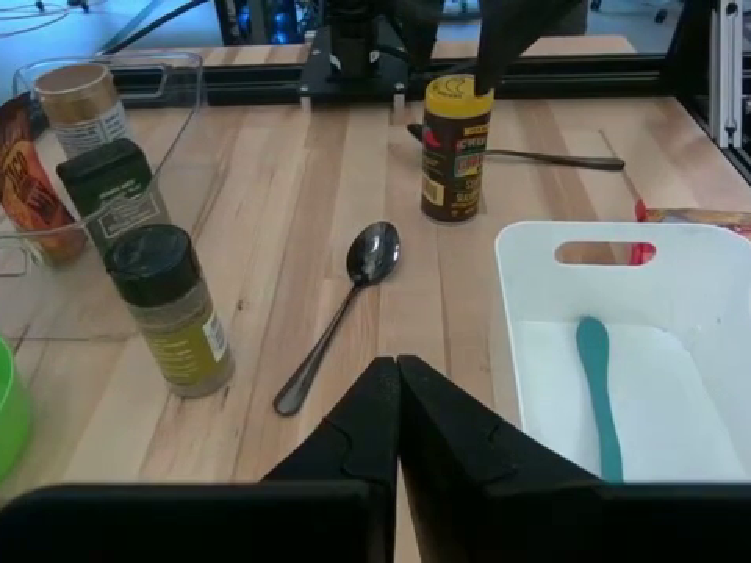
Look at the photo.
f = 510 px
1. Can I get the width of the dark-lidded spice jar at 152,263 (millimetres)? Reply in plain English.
40 mm or so.
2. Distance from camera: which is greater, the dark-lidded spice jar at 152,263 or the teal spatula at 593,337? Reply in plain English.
The teal spatula.
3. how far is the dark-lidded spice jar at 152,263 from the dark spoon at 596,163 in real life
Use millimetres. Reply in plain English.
It's about 411 mm.
